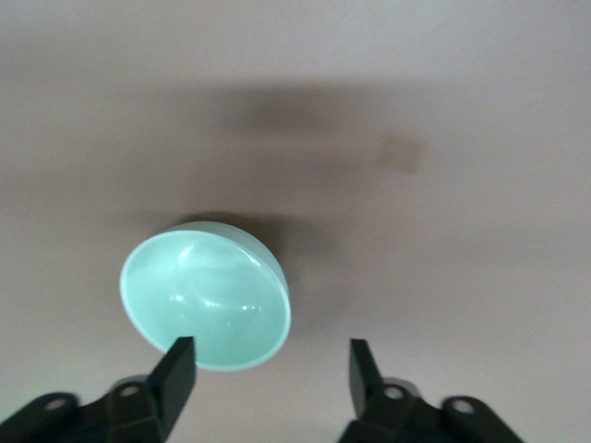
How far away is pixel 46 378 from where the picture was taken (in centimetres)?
41.2

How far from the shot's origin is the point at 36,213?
1.015 ft

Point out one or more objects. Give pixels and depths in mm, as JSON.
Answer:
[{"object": "green bowl", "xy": [205, 293], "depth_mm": 297}]

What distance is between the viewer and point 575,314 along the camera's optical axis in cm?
28.4

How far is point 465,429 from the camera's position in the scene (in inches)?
3.66

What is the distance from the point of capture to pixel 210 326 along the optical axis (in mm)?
294

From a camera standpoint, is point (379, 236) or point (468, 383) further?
point (468, 383)

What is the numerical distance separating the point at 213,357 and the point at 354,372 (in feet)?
0.57

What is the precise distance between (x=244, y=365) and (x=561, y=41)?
0.972ft

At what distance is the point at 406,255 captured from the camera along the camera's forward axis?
280 millimetres

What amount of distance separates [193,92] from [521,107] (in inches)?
8.47

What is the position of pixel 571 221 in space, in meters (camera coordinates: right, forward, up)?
(0.194, 0.251, 0.001)

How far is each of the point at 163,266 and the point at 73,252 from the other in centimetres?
10.8

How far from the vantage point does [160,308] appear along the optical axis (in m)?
0.28

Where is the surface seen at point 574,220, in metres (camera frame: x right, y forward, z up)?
(0.196, 0.251, 0.002)

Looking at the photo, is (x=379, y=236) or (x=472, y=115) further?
(x=379, y=236)

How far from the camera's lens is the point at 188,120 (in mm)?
255

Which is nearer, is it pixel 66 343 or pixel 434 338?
pixel 434 338
